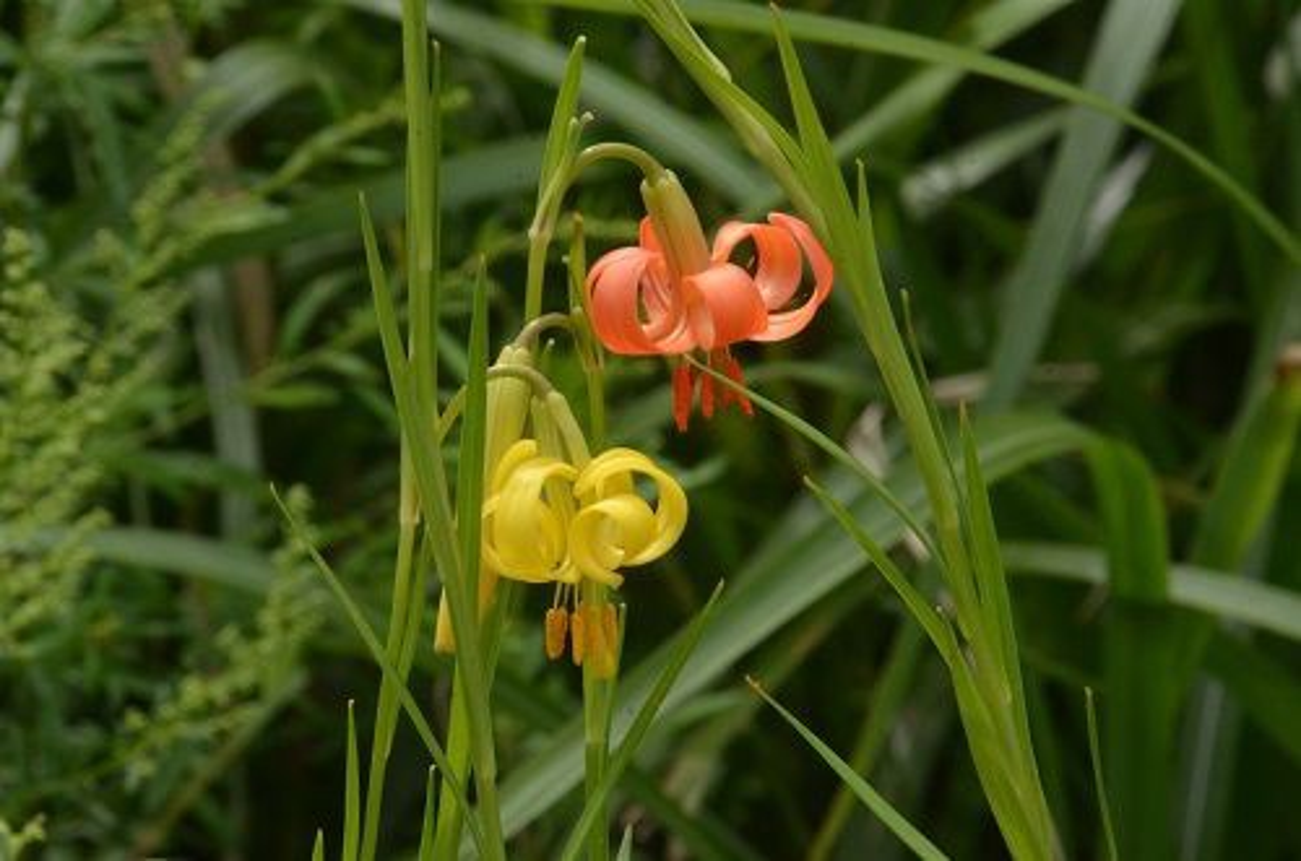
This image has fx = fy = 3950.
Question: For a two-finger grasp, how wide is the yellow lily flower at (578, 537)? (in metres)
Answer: approximately 0.034 metres

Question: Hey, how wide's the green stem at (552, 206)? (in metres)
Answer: approximately 0.003 metres

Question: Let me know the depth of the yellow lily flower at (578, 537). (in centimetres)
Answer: approximately 67.6 centimetres

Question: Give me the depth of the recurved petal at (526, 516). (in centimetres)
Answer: approximately 67.2 centimetres

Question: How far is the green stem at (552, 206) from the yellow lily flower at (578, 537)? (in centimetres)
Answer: approximately 5.7 centimetres

